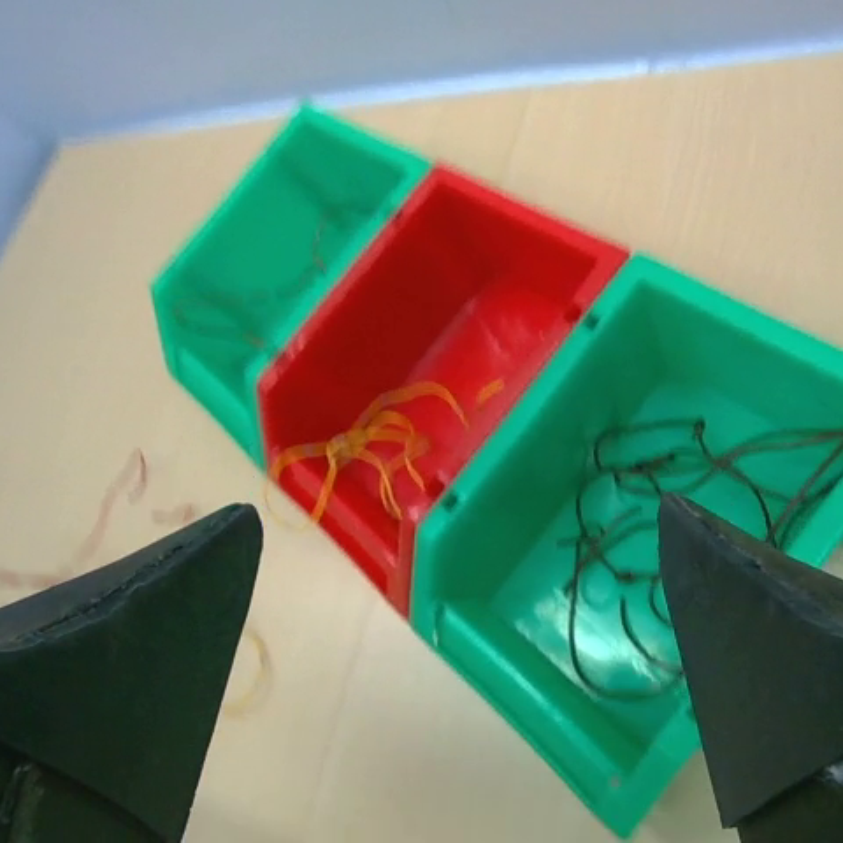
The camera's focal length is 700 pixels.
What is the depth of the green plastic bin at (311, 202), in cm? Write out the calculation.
Actual size ≈ 17.8 cm
Opposite edges: (197, 397), (347, 123)
Size in the image = √((347 - 197)² + (397 - 123)²) = 312 px
Distance = focal length × actual size / size in the image = 700 × 17.8 / 312 = 39.9 cm
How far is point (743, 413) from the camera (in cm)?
29.8
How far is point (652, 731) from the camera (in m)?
0.270
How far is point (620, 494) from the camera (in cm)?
31.4
